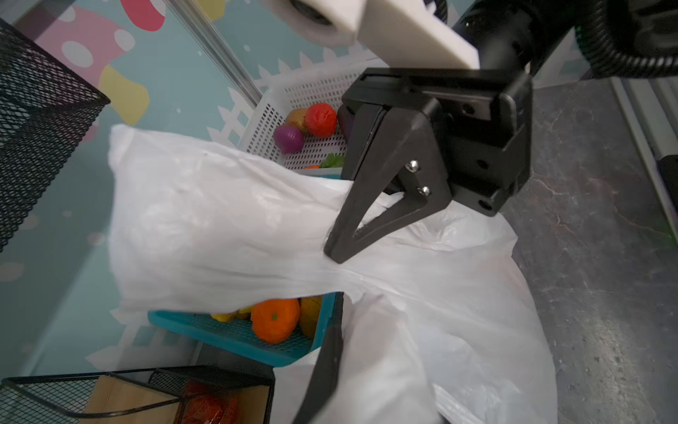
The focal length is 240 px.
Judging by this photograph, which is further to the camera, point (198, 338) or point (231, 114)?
point (231, 114)

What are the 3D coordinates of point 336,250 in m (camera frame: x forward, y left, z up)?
(0.126, 0.004, -0.023)

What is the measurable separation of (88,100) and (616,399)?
631 millimetres

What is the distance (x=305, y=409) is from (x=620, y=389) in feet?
1.284

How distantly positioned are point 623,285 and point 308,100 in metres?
0.632

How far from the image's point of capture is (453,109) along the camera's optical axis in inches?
4.40

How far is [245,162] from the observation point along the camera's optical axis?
91mm

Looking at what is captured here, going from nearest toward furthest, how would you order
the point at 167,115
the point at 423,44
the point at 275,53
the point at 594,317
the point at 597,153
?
the point at 423,44 → the point at 594,317 → the point at 597,153 → the point at 167,115 → the point at 275,53

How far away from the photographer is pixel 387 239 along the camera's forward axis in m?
0.158

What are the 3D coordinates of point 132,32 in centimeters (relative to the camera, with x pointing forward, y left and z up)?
(40.7, 36.2, 27.6)

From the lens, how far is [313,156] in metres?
0.576

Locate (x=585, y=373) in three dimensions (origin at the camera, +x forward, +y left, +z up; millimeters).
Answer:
(269, -275, -179)

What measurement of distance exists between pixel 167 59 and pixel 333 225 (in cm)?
54.5

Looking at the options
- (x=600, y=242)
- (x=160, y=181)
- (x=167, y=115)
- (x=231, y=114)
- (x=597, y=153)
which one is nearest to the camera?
(x=160, y=181)

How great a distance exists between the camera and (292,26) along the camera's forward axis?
0.307 ft

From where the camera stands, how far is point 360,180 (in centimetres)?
11.9

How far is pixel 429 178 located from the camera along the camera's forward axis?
12.7 cm

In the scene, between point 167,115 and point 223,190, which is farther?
point 167,115

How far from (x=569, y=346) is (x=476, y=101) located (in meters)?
0.344

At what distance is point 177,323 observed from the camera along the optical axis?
0.382 meters

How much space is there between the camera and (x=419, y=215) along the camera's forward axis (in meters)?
0.142

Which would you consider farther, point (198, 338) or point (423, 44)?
point (198, 338)

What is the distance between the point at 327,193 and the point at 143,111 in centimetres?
49.1
